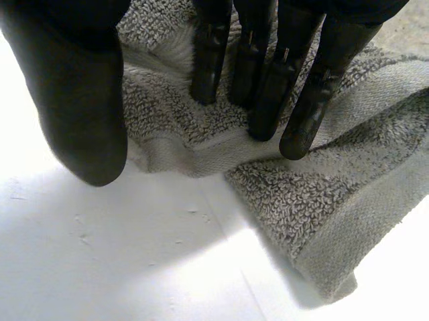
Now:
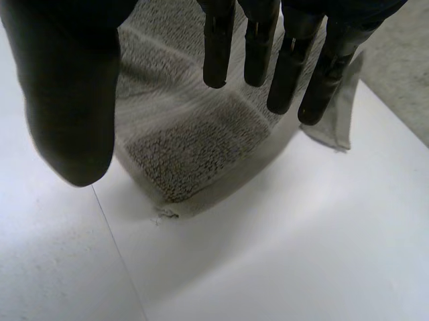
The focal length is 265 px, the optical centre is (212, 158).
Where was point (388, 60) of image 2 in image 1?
[406, 42]
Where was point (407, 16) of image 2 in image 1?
out of view
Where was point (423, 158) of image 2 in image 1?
out of view
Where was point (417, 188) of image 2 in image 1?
out of view
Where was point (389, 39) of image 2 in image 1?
[409, 21]
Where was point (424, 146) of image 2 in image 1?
out of view
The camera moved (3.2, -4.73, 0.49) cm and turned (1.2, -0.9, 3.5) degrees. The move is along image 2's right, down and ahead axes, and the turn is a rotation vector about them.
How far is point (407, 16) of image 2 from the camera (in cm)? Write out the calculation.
In image 1: out of view, so can't triangulate
Depth by eye ~ 45.3 cm
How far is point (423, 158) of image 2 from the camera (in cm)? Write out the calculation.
In image 1: out of view, so can't triangulate
Depth by eye ~ 41.6 cm
